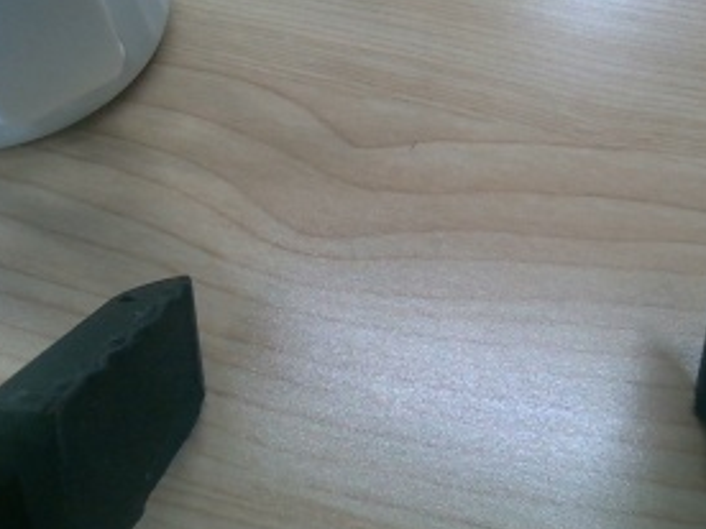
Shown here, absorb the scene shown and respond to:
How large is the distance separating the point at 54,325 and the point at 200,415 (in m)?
0.035

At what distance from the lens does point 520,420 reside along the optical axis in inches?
3.85

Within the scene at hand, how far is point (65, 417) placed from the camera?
2.28 inches

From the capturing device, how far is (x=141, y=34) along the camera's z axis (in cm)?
13.3

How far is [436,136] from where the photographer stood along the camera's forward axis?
12.7cm

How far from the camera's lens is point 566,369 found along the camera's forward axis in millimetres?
101

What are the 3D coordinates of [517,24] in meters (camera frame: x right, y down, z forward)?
(0.043, -0.062, 0.141)

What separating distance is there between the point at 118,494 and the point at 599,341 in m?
0.084

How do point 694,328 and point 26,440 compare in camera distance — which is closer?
point 26,440

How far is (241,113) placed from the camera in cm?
13.3

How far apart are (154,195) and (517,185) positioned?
0.259 feet

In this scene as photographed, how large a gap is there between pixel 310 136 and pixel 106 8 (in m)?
0.047

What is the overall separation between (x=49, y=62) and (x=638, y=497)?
13.5 centimetres

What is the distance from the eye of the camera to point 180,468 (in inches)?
3.89

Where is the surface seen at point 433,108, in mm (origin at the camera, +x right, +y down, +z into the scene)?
(19, -37, 131)

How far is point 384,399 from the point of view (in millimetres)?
101

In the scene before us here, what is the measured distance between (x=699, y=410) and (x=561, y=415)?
24mm

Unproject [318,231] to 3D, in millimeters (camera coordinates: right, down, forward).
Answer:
(-7, -7, 118)

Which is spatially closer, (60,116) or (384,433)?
(384,433)

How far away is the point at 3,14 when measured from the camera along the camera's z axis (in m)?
0.100

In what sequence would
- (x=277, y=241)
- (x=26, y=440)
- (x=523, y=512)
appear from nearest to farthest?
1. (x=26, y=440)
2. (x=523, y=512)
3. (x=277, y=241)

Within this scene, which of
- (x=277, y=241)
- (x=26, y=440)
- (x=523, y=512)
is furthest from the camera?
(x=277, y=241)

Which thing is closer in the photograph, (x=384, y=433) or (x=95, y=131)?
(x=384, y=433)
